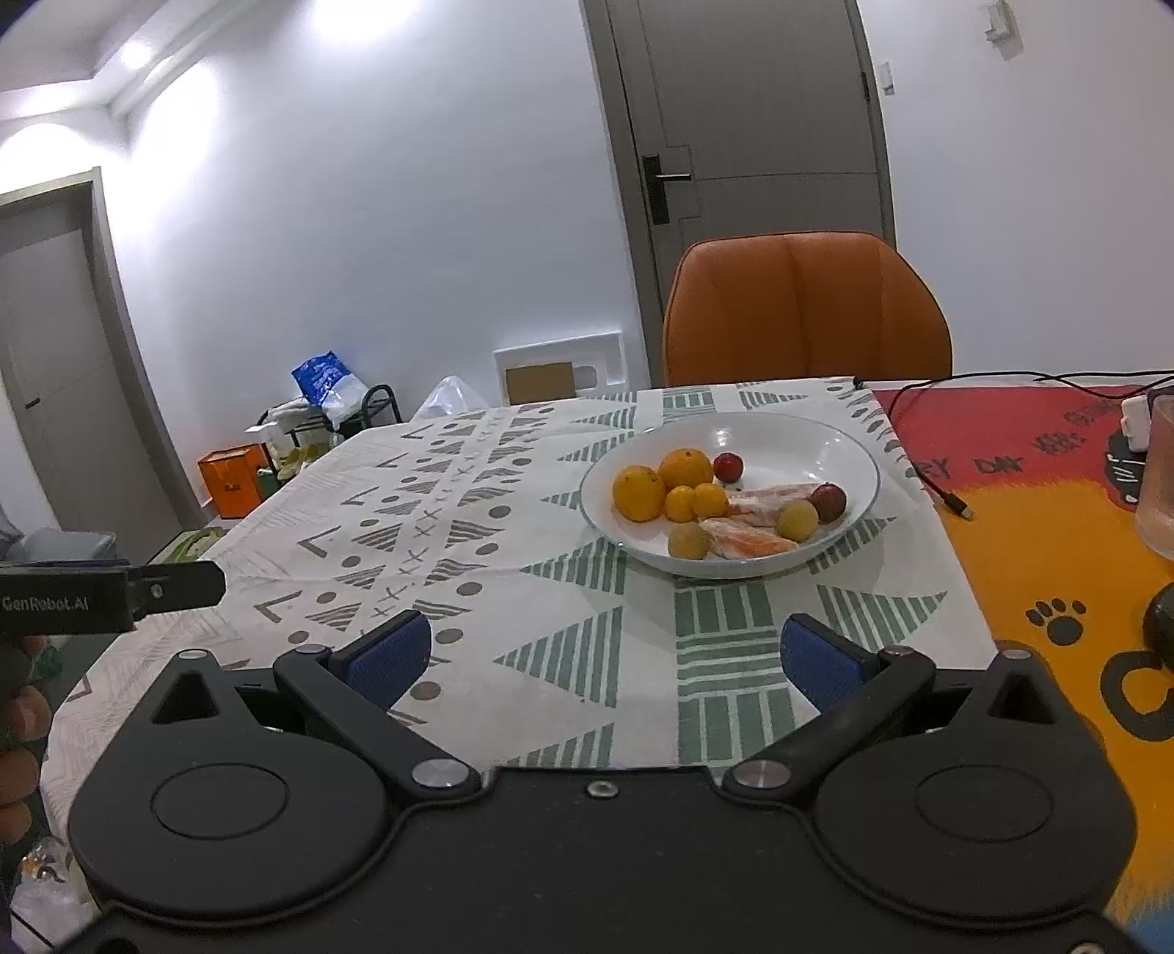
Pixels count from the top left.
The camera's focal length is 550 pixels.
- Based on the photo, is the small orange at (637, 488) narrow enough to grip with fingers that open to 2.7 centimeters? True or false?
= false
- Centring the white plate at (784, 448) horizontally in the frame: does it need to travel right or left?
= left
- From the dark red stemmed fruit at (727, 465), in which camera directions and by how much does the white plate at (784, 448) lie? Left/right, up/down, forward/back please. I need it in centimeters. Round it. Count right and up and forward as positive.
= (5, 1, 1)
